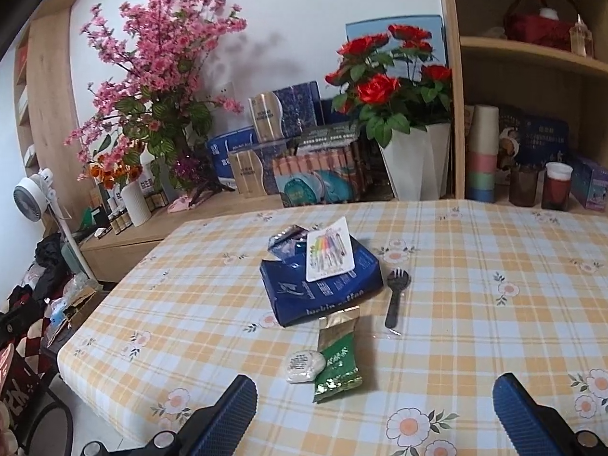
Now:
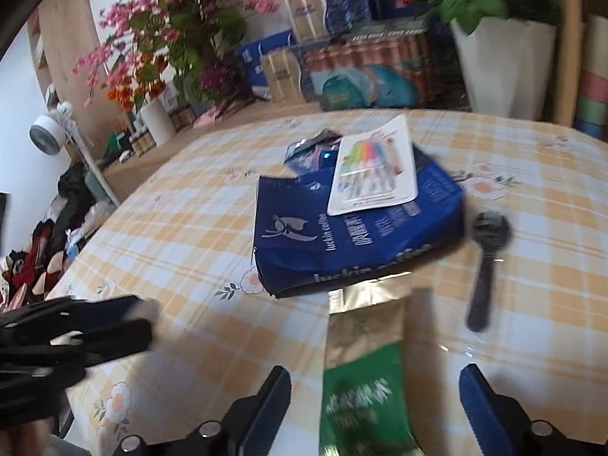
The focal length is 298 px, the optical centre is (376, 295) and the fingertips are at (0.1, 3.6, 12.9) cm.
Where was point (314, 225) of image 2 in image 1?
[300, 287]
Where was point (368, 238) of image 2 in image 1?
[331, 291]
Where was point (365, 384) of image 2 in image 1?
[337, 352]
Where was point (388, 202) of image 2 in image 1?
[339, 271]
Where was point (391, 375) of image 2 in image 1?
[348, 346]
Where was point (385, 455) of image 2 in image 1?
[347, 380]
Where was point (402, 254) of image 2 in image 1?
[349, 296]
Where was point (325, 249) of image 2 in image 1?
[309, 298]
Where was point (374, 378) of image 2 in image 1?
[341, 349]
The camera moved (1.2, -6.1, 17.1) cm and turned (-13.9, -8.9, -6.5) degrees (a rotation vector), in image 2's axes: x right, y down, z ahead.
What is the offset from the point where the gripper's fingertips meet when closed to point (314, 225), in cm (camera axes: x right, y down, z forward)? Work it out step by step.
Same point in image 1: (300, 287)
Lens distortion: small
With the camera's turn undone = (300, 287) rotated by (13.9, 8.9, 6.5) degrees = (351, 208)
Disparity in x = 351 - 314 = 37 px
Pixels from centre = 351 - 376 = -25 px
Depth = (focal length · move right - pixels from centre · move ahead) / disparity = (298 · 1.2 - (-25) · 17.1) / 37 = (357.6 - (-427.5)) / 37 = 785.1 / 37 = 21.2 cm
Right of the camera ≈ -4.6 cm
Down from the camera ≈ -5.2 cm
From the fingertips = (right, down, depth) - fingertips = (-4.6, -5.2, 21.2) - (0.1, 3.6, 12.9) = (-4.7, -8.8, 8.3) cm
Would the fingertips close on that exact spot? no
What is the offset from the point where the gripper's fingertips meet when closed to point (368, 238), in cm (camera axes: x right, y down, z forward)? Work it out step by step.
Same point in image 1: (331, 291)
Lens distortion: small
With the camera's turn undone = (331, 291) rotated by (13.9, 8.9, 6.5) degrees = (382, 215)
Disparity in y = 215 - 238 = -23 px
Pixels from centre = 215 - 295 = -80 px
Depth = (focal length · move down - pixels from centre · move ahead) / disparity = (298 · (-6.1) - (-80) · 17.1) / (-23) = (-1817.8 - (-1368)) / (-23) = -449.8 / (-23) = 19.6 cm
Right of the camera = (x - centre x) · depth / focal length = (368 - 376) · 19.6 / 298 = -0.5 cm
Down from the camera = (y - centre y) · depth / focal length = (238 - 295) · 19.6 / 298 = -3.7 cm
From the fingertips = (right, down, depth) - fingertips = (-0.5, -3.7, 19.6) - (0.1, 3.6, 12.9) = (-0.6, -7.3, 6.7) cm
Would the fingertips close on that exact spot? no
